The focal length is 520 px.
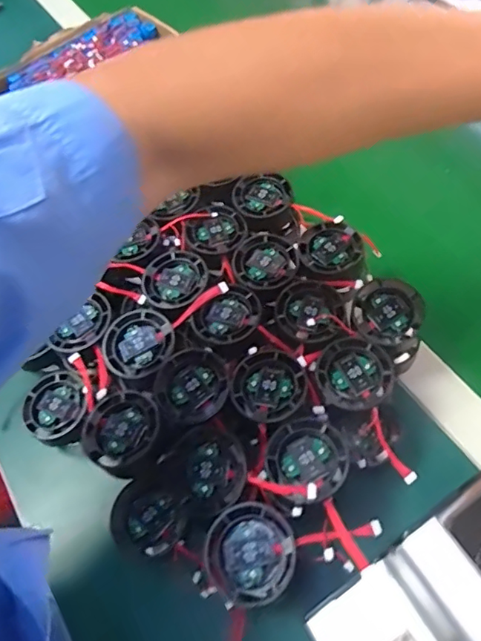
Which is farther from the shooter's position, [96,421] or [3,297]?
[96,421]

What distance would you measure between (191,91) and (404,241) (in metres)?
0.53

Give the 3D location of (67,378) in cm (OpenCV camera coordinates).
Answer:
(-13.8, 4.5, 43.3)

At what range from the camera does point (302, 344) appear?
0.38 m

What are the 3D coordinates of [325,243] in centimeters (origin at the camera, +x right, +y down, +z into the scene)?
(7.0, -6.3, 41.8)

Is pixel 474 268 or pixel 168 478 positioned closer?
pixel 168 478

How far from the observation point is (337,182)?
0.64m

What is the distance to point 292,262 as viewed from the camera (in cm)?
41.5

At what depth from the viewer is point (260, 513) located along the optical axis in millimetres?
330

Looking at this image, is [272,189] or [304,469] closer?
[304,469]

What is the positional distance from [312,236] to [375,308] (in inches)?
3.21

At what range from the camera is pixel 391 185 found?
0.65 meters

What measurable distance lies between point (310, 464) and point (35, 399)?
0.22 m

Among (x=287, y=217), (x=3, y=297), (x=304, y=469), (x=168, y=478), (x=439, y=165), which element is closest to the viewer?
(x=3, y=297)

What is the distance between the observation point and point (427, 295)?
0.72 metres

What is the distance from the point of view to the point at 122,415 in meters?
0.37

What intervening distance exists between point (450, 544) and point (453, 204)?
20.11 inches

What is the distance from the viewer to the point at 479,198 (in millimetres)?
643

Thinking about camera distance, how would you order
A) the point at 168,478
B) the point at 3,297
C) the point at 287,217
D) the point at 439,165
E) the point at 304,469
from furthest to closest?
the point at 439,165 → the point at 287,217 → the point at 168,478 → the point at 304,469 → the point at 3,297

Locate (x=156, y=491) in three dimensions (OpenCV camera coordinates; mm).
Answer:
(-58, 118, 384)

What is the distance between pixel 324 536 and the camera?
0.33m

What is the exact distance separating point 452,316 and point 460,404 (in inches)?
12.36

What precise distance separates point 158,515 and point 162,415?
0.07 meters
